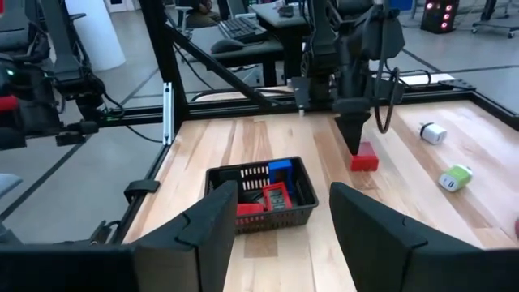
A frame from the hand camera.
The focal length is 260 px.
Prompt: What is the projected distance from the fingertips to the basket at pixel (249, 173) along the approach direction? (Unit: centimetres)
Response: 29.7

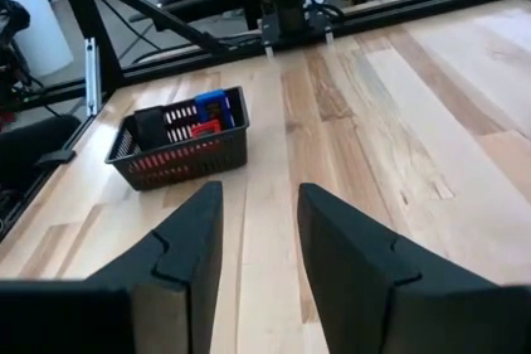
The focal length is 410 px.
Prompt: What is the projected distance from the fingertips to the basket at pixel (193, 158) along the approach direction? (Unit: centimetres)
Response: 29.7

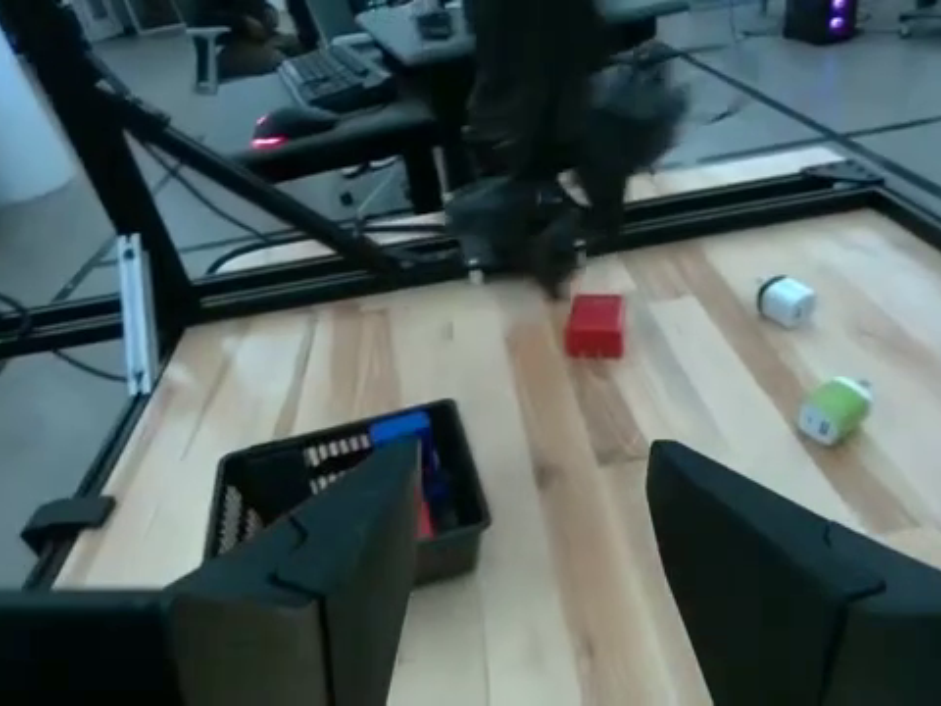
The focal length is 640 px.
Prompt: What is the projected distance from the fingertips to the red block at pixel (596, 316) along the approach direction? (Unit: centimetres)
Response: 40.2

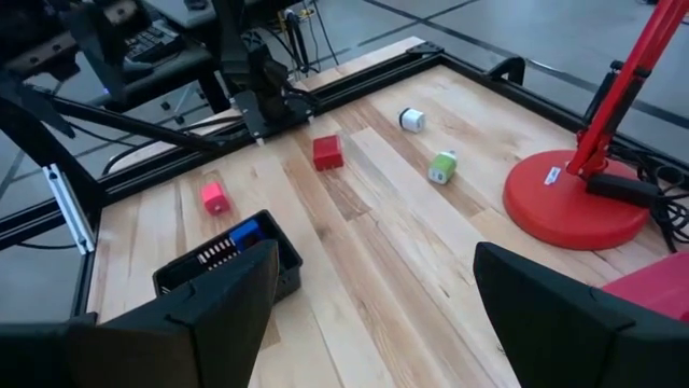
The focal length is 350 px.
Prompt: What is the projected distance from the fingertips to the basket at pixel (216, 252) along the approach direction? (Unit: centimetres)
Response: 28.6

